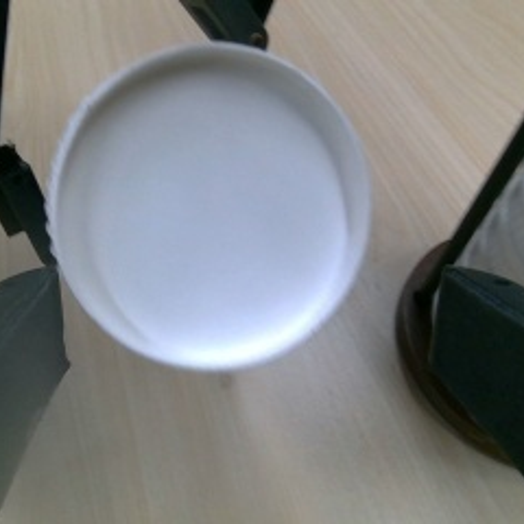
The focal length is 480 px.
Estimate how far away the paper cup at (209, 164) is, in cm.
8.8
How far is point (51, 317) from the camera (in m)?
0.089
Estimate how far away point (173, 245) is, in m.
0.092
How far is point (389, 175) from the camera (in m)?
0.259
